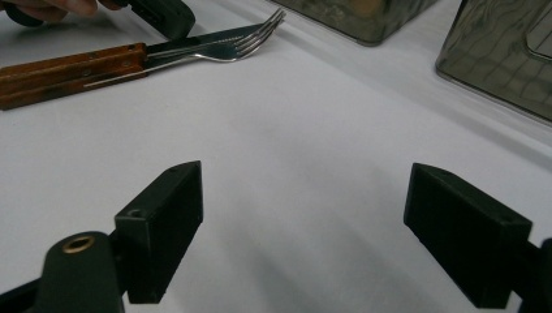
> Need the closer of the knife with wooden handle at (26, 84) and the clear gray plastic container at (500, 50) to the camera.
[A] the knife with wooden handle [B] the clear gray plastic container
B
